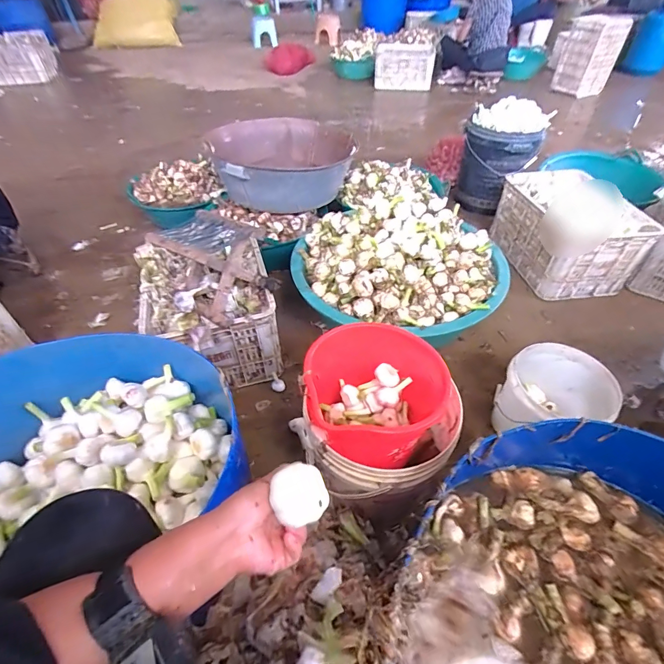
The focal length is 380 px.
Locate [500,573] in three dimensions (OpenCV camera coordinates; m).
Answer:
(0.278, 0.397, 0.618)

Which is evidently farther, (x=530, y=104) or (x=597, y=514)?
(x=530, y=104)

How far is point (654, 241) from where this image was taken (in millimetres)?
1374

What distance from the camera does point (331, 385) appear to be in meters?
0.881

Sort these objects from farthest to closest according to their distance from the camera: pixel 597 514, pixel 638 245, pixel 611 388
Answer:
1. pixel 638 245
2. pixel 611 388
3. pixel 597 514

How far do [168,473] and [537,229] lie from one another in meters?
1.556

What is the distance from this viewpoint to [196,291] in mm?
1115

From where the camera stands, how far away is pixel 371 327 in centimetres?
78.9

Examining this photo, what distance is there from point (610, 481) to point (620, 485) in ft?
0.054

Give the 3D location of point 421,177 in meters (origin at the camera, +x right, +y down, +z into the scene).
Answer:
(0.447, -0.767, 1.868)

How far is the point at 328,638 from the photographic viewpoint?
1.472 feet

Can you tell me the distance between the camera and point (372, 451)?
0.705m

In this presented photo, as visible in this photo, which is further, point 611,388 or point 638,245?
point 638,245

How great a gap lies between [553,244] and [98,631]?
1650mm

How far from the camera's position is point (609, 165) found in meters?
1.950

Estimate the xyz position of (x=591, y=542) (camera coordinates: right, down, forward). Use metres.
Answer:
(0.447, 0.363, 0.647)

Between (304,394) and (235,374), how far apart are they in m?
0.511

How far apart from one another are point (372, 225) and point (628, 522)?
0.974m

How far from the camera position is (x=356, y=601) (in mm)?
485

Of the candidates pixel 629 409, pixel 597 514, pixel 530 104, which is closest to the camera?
pixel 597 514

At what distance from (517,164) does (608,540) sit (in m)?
1.662

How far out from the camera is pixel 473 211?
6.514 ft

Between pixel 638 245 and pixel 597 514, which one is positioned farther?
pixel 638 245
